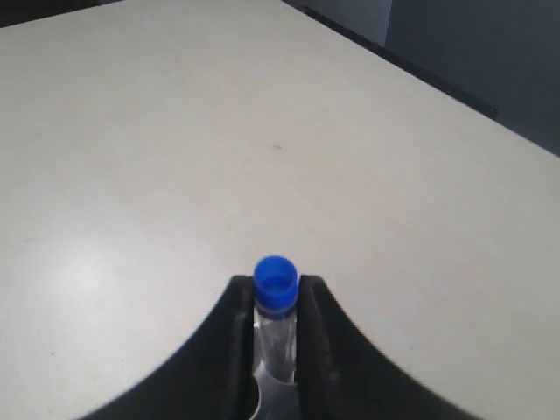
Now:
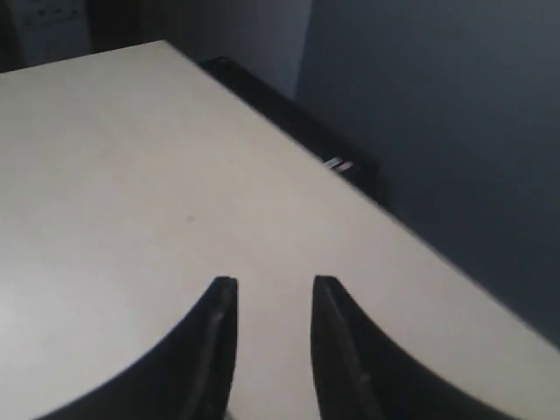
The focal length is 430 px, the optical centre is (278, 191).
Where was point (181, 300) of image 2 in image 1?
[275, 232]
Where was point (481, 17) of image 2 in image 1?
out of view
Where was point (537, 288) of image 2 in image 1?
out of view
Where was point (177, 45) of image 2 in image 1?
out of view
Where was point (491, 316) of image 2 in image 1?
out of view
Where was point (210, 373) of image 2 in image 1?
on the gripper
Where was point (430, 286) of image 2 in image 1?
out of view
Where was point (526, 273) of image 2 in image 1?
out of view
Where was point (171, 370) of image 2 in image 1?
on the gripper
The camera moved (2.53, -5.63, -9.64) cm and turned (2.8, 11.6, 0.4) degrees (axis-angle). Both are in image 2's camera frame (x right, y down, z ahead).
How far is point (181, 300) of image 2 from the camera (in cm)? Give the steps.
Match in image 1: (275, 232)
Lens distortion: small
Without the rotation = (275, 232) rotated by (-2.8, -11.6, -0.4) degrees = (187, 255)
Shift in y = 255 − 300 = -45 px
Pixels from centre = 255 − 191 = 64 px
Depth = (focal length × move down − pixels from centre × move ahead) ÷ shift = (430 × (-5.63) − 64 × (-9.64)) ÷ (-45) = (-2420.9 − (-616.96)) ÷ (-45) = -1803.94 ÷ (-45) = 40.1 cm
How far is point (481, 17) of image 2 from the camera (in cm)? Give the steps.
Match in image 1: out of view, so can't triangulate
Depth ≈ 61.0 cm
